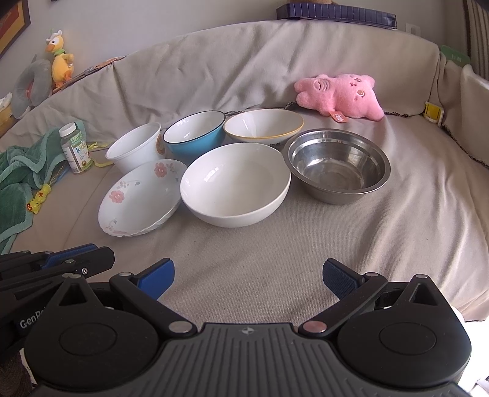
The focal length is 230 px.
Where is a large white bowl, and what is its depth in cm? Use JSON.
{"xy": [235, 185], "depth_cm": 38.7}
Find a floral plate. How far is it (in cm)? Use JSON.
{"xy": [141, 197], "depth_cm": 41.2}
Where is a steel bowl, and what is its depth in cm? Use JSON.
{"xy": [338, 169], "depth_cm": 38.0}
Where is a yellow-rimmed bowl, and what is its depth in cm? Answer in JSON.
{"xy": [263, 125], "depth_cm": 46.6}
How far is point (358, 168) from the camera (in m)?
0.366
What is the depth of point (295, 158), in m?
0.361
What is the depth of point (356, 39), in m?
0.482
